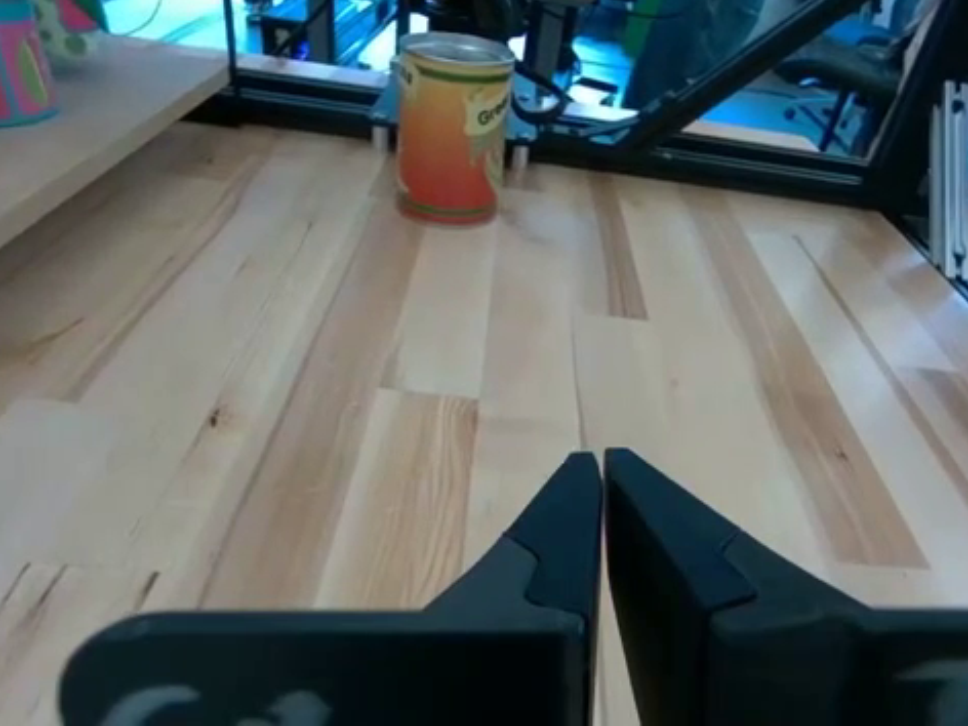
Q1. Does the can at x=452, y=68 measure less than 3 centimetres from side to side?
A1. No.

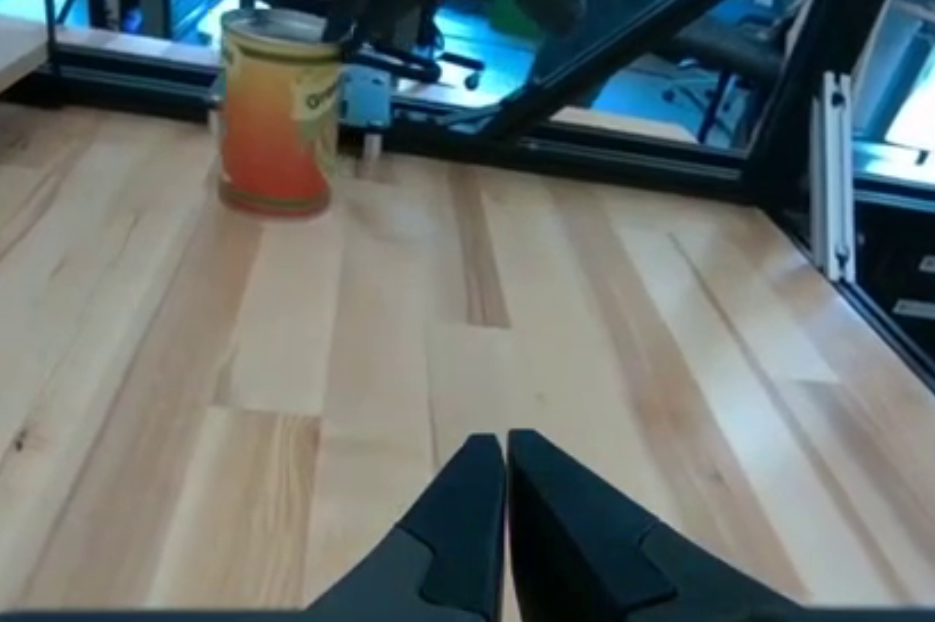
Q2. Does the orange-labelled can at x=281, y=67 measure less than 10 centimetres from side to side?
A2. Yes.

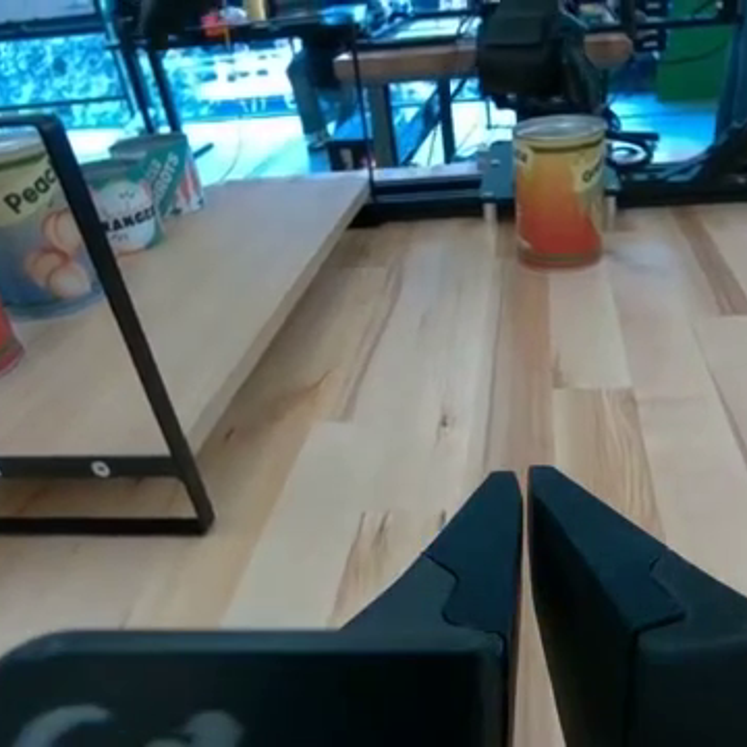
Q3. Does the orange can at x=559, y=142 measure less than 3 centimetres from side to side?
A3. No.

